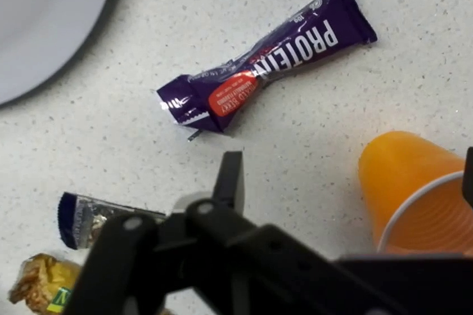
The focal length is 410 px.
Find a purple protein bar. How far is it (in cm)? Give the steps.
Pixel: (204, 97)
Endpoints: (173, 116), (358, 7)
Size in pixels = √((358 - 173)² + (116 - 7)²) = 215 px
Physical size ≈ 14.2 cm
Depth = focal length × physical size / size in pixels = 410 × 14.2 / 215 = 27.1 cm
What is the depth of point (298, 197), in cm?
32.0
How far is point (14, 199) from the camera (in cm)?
31.1
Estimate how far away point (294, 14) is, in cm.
27.3
